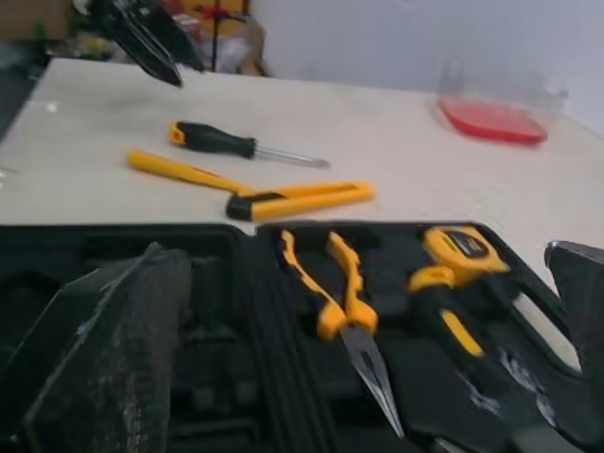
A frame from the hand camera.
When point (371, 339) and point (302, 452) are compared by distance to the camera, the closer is point (302, 452).
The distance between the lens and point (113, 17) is 455 millimeters.
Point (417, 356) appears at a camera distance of 265 millimeters.
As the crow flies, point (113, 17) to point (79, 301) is 451 millimeters.
